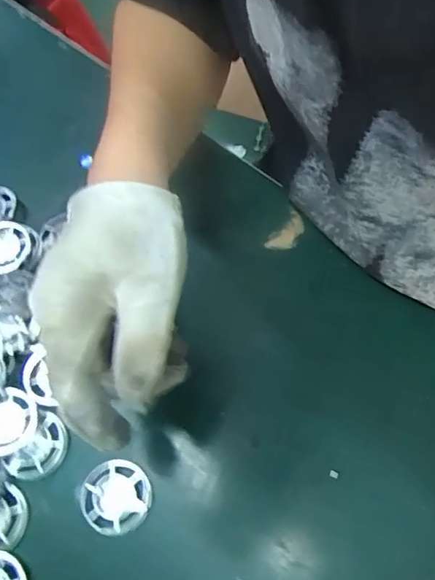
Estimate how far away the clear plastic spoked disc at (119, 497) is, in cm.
31.0
